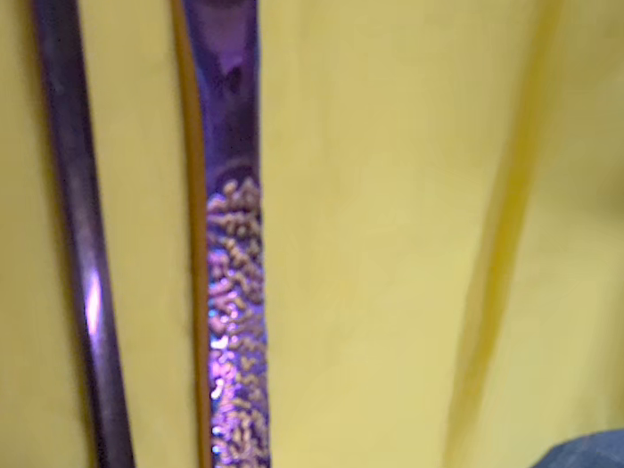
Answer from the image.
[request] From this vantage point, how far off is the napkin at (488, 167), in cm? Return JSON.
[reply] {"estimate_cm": 11.7}
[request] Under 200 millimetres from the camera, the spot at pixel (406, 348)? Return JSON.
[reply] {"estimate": true}
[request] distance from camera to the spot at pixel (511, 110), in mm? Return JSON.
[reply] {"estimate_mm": 116}
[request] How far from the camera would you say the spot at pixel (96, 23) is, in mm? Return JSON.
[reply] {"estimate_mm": 64}
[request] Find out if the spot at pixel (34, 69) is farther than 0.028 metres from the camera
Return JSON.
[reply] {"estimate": true}
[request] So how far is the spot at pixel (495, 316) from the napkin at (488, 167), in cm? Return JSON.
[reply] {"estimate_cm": 3.1}
